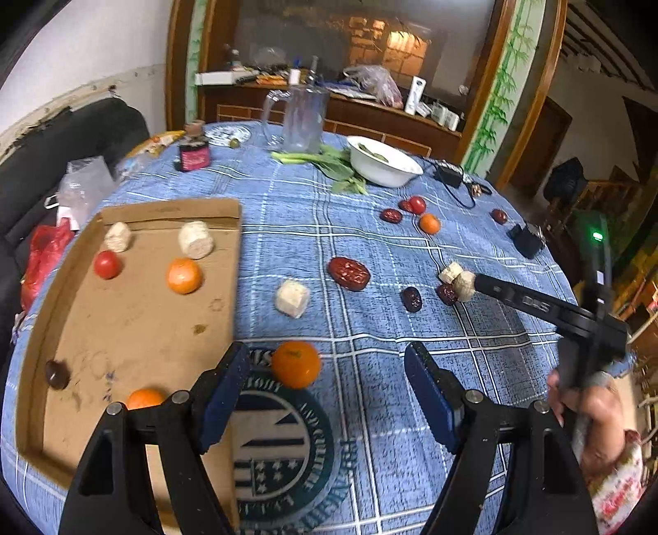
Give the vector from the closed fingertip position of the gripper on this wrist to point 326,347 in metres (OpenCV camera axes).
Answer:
(-0.001, 0.024, 0.076)

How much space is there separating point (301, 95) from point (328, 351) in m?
0.409

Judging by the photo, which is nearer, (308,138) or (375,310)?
(375,310)

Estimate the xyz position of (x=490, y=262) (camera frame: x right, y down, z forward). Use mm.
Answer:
(260, -23, 344)

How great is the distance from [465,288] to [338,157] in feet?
1.097

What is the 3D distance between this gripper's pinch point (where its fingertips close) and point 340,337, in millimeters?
87

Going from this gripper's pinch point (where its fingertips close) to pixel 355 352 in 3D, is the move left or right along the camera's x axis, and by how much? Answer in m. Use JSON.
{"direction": "right", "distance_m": 0.024}

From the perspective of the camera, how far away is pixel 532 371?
219mm

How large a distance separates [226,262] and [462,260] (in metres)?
0.312

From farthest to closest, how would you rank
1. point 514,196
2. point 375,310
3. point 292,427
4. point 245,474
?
point 514,196
point 375,310
point 292,427
point 245,474

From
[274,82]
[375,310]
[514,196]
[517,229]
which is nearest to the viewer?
[375,310]

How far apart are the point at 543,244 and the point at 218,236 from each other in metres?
0.565

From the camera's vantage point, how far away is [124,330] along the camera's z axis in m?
0.168

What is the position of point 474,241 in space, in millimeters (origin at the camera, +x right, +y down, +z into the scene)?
(251, -60, 377)

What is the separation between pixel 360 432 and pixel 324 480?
0.046m

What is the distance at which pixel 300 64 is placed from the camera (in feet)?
2.656

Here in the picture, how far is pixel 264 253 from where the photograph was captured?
268 mm

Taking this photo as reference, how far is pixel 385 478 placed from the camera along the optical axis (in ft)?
0.451

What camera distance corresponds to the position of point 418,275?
0.954ft

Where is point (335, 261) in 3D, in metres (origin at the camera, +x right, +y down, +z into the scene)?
(0.008, -0.016, 0.254)

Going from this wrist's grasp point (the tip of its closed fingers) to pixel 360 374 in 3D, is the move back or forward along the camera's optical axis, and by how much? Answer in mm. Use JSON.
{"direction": "forward", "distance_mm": 63}

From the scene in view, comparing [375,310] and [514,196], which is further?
[514,196]

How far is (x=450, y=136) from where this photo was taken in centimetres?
81.1

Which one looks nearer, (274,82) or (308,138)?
(308,138)

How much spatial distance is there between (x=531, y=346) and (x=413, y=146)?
889 mm

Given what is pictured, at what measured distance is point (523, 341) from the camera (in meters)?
0.249

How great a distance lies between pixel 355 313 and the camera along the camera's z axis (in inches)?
9.15
